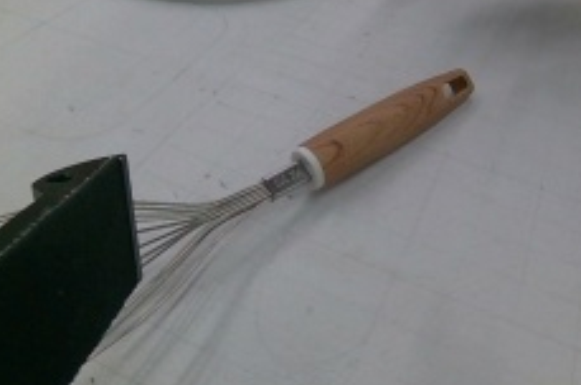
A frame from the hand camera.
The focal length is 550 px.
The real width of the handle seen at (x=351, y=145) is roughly 22mm.
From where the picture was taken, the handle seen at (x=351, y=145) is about 247mm away.
